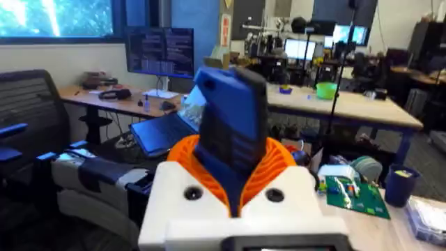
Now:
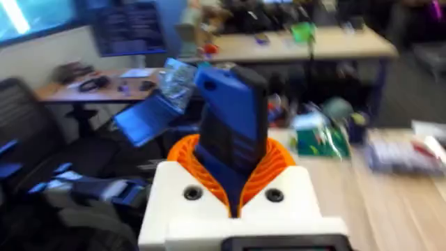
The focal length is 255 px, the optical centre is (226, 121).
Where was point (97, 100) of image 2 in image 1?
[115, 108]
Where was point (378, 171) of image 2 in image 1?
[424, 240]
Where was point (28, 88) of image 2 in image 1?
[51, 83]
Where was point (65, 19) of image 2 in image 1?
[105, 33]
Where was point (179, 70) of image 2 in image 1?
hidden
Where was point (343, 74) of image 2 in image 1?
[362, 140]
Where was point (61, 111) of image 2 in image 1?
[77, 115]
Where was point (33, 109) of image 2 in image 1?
[51, 104]
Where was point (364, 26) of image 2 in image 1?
[387, 98]
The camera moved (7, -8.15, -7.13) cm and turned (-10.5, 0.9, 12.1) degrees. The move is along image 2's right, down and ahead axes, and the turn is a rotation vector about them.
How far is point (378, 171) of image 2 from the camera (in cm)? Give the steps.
Same point in image 1: (424, 240)
Lens distortion: small
With the camera's turn undone = (424, 240) rotated by (10.5, -0.9, -12.1) degrees = (422, 146)
Shift in x = 422 − 378 = 44 px
Pixels from centre = 422 − 226 = 196 px
Depth = (focal length × move right − pixels from centre × move ahead) ÷ shift = (255 × 7 − 196 × (-7.13)) ÷ 44 = (1785 − (-1397.48)) ÷ 44 = 3182.48 ÷ 44 = 72.3 cm
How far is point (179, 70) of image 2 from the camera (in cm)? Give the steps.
Same point in image 1: hidden, so can't triangulate
Depth by eye ≈ 125.1 cm
